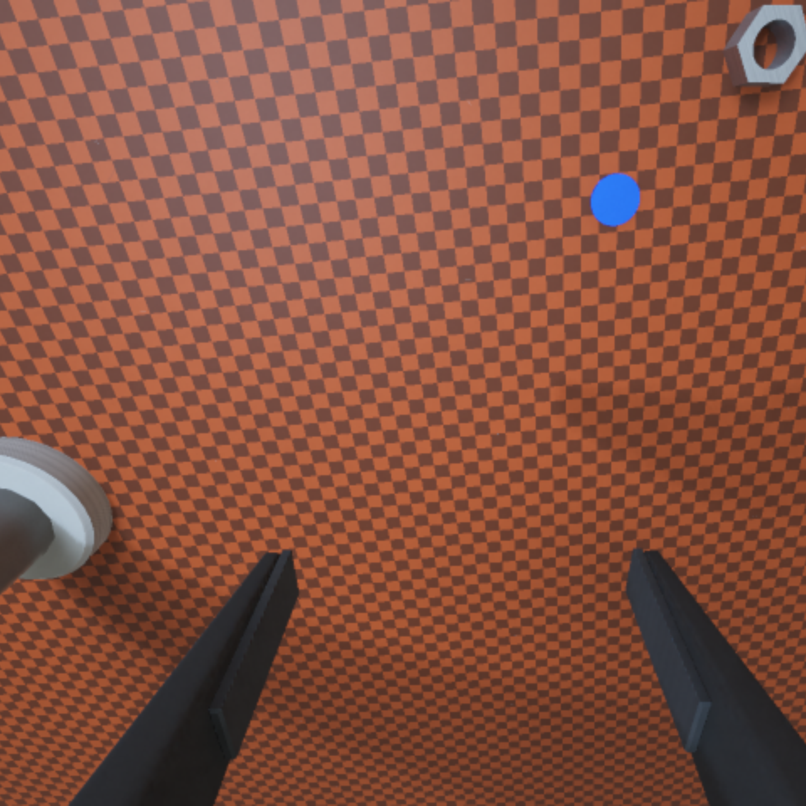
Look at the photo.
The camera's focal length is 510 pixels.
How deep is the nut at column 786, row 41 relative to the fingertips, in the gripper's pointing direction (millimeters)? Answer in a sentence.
Moving straight along its axis, the tool tip reaches the level of the nut at column 786, row 41 after 155 millimeters.

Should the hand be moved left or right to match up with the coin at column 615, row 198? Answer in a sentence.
The lateral correction needed for the coin at column 615, row 198 is to the right.

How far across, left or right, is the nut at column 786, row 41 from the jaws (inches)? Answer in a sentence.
Taken left-right from the claw, the nut at column 786, row 41 is located 5.2 inches to the right.

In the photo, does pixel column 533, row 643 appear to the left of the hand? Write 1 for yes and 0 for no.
0

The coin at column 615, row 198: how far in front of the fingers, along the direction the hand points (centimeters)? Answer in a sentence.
To be level with the coin at column 615, row 198, the gripper must still advance 16.1 centimeters.

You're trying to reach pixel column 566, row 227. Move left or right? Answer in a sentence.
In this image, pixel column 566, row 227 sits on the gripper's right.

